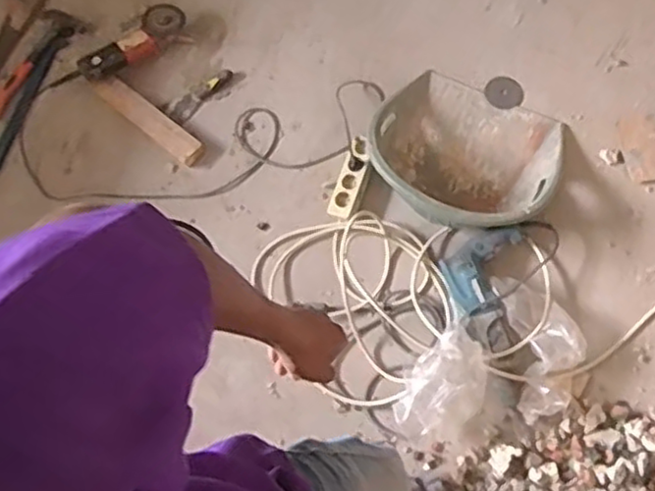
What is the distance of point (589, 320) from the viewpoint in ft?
4.762

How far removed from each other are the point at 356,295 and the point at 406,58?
1.981 ft

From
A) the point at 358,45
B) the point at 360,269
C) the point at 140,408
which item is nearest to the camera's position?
the point at 140,408

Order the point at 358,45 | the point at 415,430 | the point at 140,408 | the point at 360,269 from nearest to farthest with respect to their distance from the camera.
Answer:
the point at 140,408 < the point at 415,430 < the point at 360,269 < the point at 358,45

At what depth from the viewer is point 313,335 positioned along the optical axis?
68.6 cm

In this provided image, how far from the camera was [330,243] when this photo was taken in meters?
1.586

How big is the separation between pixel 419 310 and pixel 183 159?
66.4cm

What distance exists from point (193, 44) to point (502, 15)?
775mm

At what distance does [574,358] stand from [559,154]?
1.541 ft

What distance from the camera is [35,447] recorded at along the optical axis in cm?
20.4

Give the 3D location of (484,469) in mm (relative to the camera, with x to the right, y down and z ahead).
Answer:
(326, 457, 1411)

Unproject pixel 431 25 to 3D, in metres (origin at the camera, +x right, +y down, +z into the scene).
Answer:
(0.261, -0.551, 1.649)

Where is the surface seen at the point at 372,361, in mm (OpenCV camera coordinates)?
(104, 249, 1510)

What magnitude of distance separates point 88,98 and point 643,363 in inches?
55.90

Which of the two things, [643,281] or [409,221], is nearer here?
[643,281]

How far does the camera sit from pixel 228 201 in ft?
5.427

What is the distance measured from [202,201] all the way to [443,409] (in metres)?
0.737

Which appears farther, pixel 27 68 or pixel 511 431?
pixel 27 68

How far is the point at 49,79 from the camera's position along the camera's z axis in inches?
69.63

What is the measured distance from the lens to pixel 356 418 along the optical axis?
1.488 m

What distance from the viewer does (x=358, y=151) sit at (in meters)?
1.574

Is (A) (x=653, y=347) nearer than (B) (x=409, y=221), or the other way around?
(A) (x=653, y=347)

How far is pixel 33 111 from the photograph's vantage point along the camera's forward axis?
1769 millimetres
